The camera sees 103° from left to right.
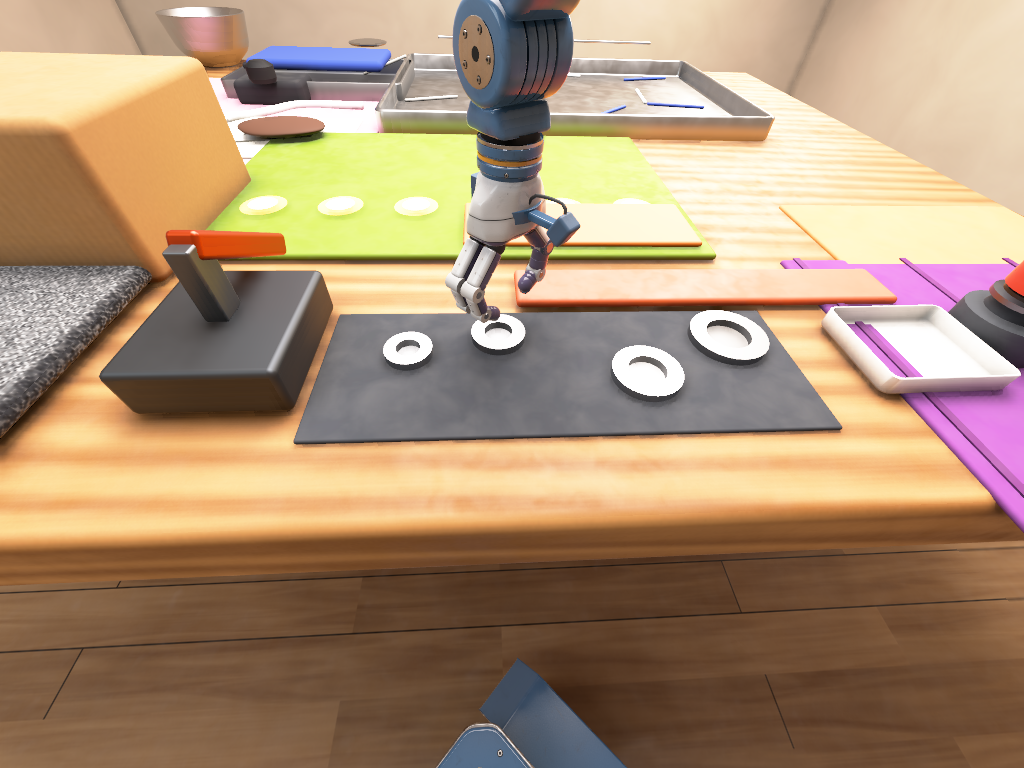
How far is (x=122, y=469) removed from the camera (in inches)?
14.82

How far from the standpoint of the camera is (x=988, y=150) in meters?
1.645

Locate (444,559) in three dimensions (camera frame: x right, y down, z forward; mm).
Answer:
(-65, 170, 397)

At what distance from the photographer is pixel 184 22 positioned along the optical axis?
1288 millimetres

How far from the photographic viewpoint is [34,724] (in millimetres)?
796

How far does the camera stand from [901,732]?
0.828 metres

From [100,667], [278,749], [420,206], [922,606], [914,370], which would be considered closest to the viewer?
[914,370]

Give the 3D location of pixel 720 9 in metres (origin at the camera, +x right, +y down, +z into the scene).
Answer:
(1.212, -2.176, 2.384)

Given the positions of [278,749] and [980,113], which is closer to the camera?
[278,749]

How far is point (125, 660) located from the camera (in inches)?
34.23

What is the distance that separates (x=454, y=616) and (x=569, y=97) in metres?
1.498

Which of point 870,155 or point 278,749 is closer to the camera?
point 278,749

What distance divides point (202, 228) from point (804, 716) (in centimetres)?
143.6

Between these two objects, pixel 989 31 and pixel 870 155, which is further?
pixel 989 31

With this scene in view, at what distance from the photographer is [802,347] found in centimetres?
52.1

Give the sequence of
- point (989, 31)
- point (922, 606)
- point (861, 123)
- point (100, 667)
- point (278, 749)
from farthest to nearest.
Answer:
point (861, 123) → point (989, 31) → point (922, 606) → point (100, 667) → point (278, 749)

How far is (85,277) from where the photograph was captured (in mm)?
520

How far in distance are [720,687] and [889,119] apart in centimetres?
270.0

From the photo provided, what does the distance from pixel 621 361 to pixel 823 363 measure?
0.257 m

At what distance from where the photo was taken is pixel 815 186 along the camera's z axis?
877 mm

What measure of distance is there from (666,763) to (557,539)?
2.488ft

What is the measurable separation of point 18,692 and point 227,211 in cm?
105.8

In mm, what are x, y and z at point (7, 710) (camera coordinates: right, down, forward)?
(-995, 644, 809)
